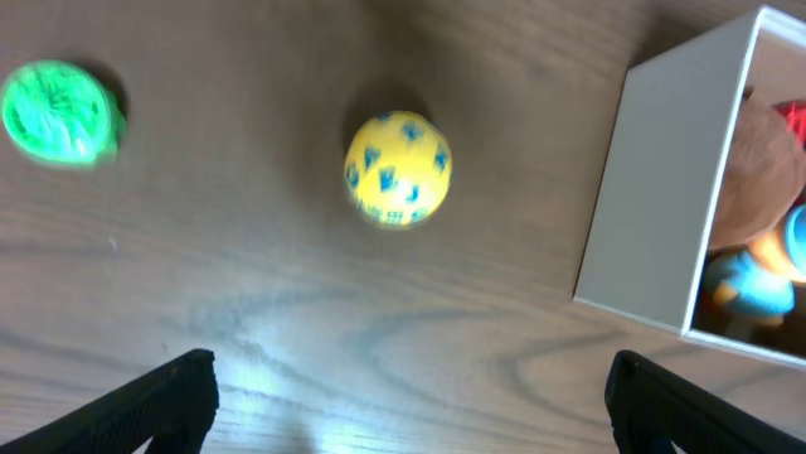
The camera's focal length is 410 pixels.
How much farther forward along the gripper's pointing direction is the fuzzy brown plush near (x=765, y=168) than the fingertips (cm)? 17.1 cm
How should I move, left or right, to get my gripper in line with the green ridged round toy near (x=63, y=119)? Left
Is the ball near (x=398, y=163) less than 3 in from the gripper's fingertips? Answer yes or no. No
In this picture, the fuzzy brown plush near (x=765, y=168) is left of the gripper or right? Right
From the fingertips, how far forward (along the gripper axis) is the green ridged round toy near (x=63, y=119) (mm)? 156 mm
